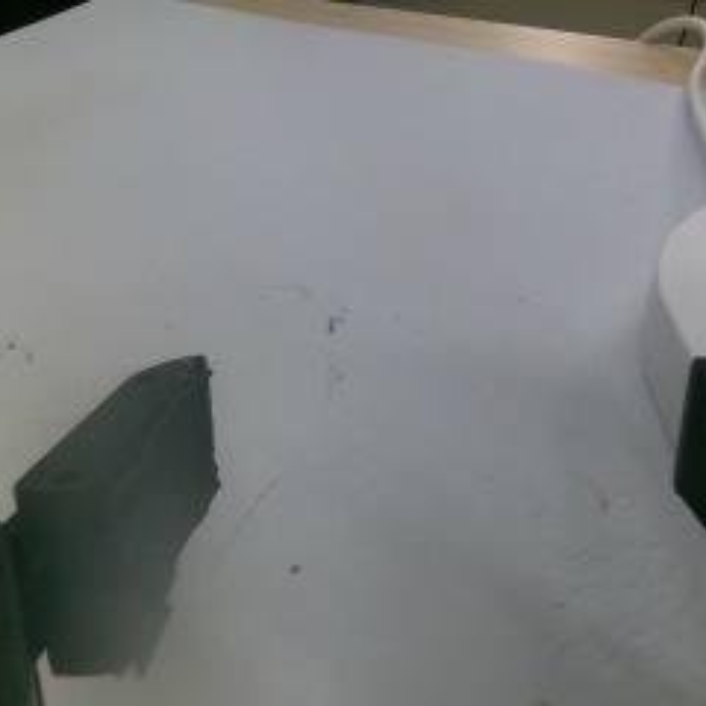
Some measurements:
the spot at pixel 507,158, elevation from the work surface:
0 mm
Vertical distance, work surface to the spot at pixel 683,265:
30 mm
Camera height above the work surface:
142 mm
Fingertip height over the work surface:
58 mm
